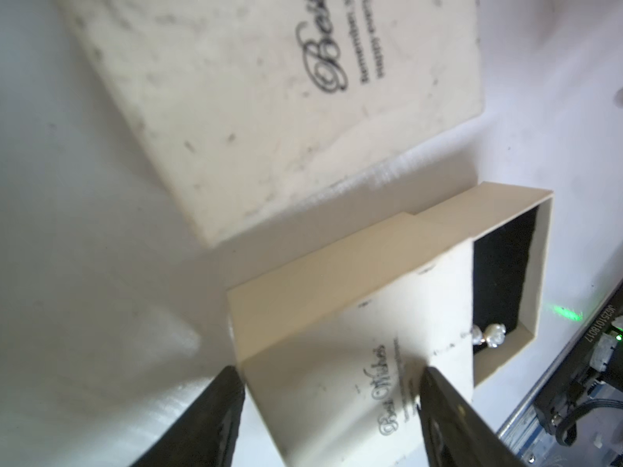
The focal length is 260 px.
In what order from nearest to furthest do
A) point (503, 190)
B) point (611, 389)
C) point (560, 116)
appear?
1. point (503, 190)
2. point (560, 116)
3. point (611, 389)

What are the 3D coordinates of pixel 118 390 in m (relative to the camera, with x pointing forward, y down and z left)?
(0.089, 0.047, 0.062)

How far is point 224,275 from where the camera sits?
91 mm

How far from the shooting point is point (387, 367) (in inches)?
3.31

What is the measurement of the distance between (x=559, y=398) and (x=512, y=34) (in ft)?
0.979

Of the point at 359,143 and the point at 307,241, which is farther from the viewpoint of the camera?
the point at 307,241

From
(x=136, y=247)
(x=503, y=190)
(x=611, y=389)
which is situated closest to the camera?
(x=136, y=247)

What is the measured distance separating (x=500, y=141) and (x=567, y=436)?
0.316m

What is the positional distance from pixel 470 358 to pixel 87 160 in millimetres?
138

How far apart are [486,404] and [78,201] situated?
0.266m

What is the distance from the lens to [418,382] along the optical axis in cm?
9.2

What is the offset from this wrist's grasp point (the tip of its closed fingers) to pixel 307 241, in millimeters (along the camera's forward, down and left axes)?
(2, -47, 8)

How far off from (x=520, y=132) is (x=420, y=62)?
99mm

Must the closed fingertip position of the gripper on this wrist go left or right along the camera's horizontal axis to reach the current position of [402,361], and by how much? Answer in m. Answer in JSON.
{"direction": "right", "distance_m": 0.024}

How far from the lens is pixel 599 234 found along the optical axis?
188 millimetres

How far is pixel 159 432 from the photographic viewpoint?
99 millimetres

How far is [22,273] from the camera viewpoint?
0.235 ft

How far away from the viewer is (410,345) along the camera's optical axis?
8.5 cm

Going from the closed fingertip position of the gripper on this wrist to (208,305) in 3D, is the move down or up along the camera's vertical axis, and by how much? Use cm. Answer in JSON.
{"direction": "up", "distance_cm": 2.7}

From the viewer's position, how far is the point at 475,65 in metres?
0.065

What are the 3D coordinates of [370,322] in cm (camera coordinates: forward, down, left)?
(7.7, 2.5, -1.8)

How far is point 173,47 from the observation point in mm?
43

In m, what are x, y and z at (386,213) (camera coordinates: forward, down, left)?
(0.106, -0.008, -0.032)

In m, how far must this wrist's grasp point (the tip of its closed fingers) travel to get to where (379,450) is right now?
0.032

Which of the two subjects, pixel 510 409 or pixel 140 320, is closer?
pixel 140 320

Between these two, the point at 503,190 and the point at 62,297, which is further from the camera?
the point at 503,190

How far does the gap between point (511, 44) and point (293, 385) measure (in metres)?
0.148
